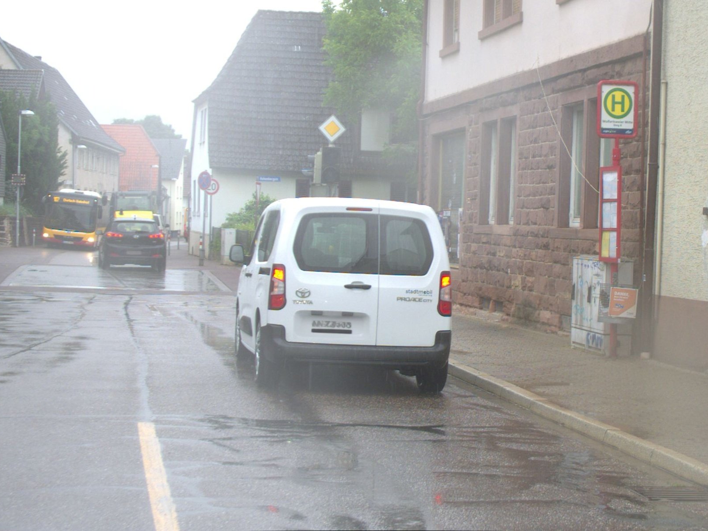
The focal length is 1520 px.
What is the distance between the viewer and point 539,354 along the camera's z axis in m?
17.9

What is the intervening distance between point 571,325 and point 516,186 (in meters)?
3.88

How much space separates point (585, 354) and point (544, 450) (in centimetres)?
715

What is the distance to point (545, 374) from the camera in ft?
51.6

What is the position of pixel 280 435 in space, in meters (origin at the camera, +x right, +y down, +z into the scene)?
(-0.54, 1.24, 11.16)

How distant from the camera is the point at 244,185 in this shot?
54714mm

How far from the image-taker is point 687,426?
39.1ft

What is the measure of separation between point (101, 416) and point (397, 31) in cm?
3790

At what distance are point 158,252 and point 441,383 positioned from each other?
27.9 meters

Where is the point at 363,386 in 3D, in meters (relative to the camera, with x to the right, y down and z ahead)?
(0.09, 1.08, 13.62)

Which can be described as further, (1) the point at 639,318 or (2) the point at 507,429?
(1) the point at 639,318

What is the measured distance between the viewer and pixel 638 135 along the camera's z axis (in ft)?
55.2

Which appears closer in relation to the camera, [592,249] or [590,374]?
[590,374]

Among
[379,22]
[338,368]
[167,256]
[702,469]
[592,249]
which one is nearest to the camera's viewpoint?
[702,469]

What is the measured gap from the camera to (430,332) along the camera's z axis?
13641 millimetres

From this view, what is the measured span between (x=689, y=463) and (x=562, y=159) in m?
11.1

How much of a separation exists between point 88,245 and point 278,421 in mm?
62053

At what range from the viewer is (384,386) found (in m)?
13.7

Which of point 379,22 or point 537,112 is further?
point 379,22

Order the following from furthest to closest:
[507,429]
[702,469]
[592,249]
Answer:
[592,249], [507,429], [702,469]

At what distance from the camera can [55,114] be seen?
7979 cm

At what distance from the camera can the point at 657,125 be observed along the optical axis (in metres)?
17.1

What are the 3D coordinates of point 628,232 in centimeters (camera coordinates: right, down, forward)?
(303, -36, 1673)
